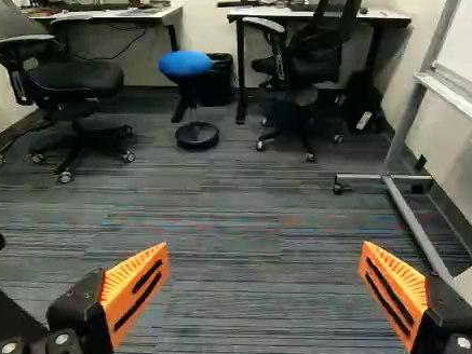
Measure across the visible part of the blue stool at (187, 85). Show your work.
True size ≈ 60.3 cm
Endpoints: (185, 51), (192, 148)
Size in pixels = √((192 − 185)² + (148 − 51)²) = 97 px
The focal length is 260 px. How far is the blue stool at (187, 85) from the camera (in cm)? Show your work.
Distance from the camera = focal length × true size / size in pixels = 260 × 60.3 / 97 = 161.6 cm
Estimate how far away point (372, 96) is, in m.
2.093
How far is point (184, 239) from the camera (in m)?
1.258
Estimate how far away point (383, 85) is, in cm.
208.5
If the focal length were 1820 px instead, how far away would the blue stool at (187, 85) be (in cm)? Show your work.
Distance from the camera = focal length × true size / size in pixels = 1820 × 60.3 / 97 = 1131.4 cm
